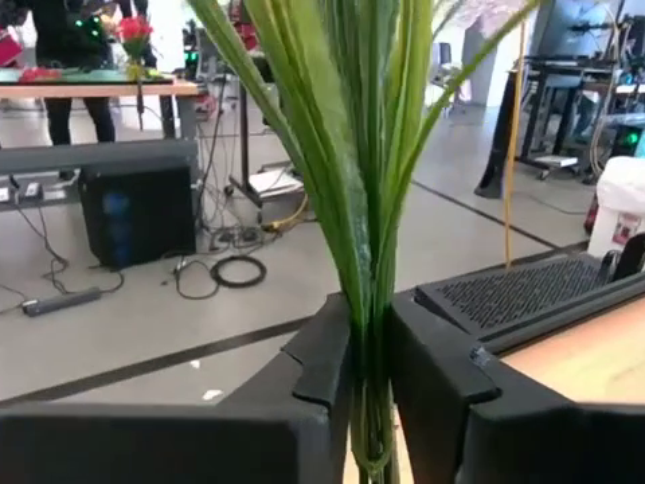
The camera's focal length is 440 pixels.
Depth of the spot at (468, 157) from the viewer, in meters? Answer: 4.54 meters.
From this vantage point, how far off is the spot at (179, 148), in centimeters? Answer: 229 centimeters, roughly.
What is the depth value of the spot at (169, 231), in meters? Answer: 2.31 meters.
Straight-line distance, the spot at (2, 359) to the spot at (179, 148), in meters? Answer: Approximately 1.23 meters.
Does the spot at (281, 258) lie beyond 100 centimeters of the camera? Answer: yes
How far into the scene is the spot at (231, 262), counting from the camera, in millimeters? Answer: Maybe 2347 millimeters.
